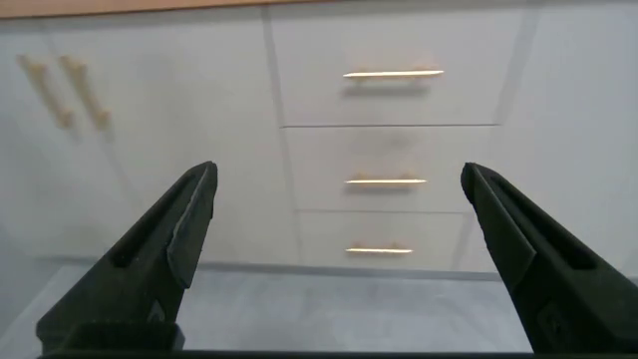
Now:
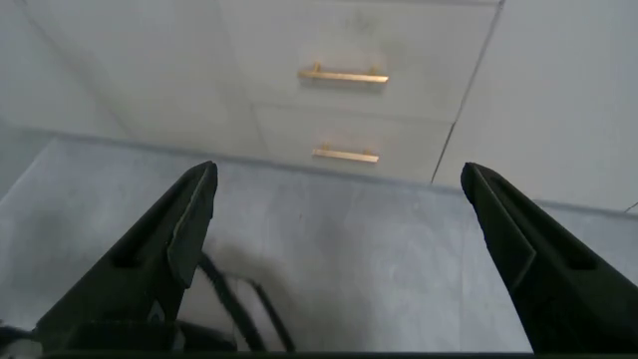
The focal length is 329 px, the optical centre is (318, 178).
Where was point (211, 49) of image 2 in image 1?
[275, 166]
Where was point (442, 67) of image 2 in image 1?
[459, 168]
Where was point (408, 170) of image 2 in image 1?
[431, 259]
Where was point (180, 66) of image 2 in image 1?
[242, 182]
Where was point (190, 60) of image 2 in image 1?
[253, 176]
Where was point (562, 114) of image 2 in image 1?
[550, 197]
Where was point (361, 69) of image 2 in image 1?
[398, 174]
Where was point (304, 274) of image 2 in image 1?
out of view
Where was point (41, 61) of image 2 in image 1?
[103, 186]
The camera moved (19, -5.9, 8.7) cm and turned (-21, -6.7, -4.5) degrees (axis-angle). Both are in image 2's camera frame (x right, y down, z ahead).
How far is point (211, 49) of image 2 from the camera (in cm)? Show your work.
Match in image 1: (275, 166)
Lens distortion: small
Corrected for the turn = (275, 166) rotated by (21, 6.7, 4.5) degrees = (318, 36)
Shift in x = 318 - 211 = 107 px
Pixels from centre = 318 - 318 = 0 px
Depth = (focal length * move right - pixels from centre * move ahead) / shift = (329 * 19 - 0 * 8.7) / 107 = (6251 - 0) / 107 = 6251 / 107 = 58.4 cm
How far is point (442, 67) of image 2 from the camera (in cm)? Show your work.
Match in image 1: (459, 168)
Lens distortion: small
Corrected for the turn = (459, 168) rotated by (21, 6.7, 4.5) degrees = (527, 50)
Shift in x = 527 - 442 = 85 px
Pixels from centre = 527 - 318 = 209 px
Depth = (focal length * move right - pixels from centre * move ahead) / shift = (329 * 19 - 209 * 8.7) / 85 = (6251 - 1818.3) / 85 = 4432.7 / 85 = 52.1 cm
